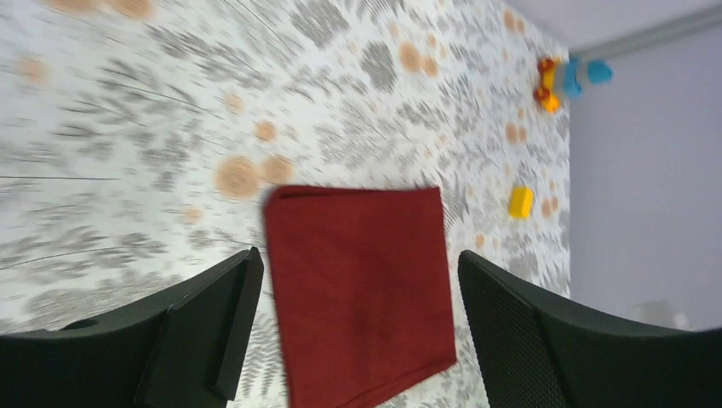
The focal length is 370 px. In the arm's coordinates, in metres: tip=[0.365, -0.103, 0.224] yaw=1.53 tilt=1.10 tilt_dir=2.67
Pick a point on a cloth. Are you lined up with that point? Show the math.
Cloth: at (357, 246)
Where the gripper would land if lowered straight down: (203, 242)
Offset right in the image ≈ 0.164 m
Offset up in the image ≈ -0.007 m
Image right, in the arm's axes = (cos(yaw), sin(yaw)) = (cos(1.53), sin(1.53)) = (0.041, 0.999)
Image up, in the arm's axes = (-sin(yaw), cos(yaw)) = (-0.999, 0.041)
Move = offset right × image right + offset up × image up = 0.164 × (0.041, 0.999) + (-0.007) × (-0.999, 0.041) = (0.014, 0.164) m
Goal = tip + move = (0.365, -0.103) + (0.014, 0.164) = (0.379, 0.061) m
Length of the move = √(0.014² + 0.164²) = 0.165 m
Lined up (within 0.02 m)? 0.165 ≥ 0.02, so no
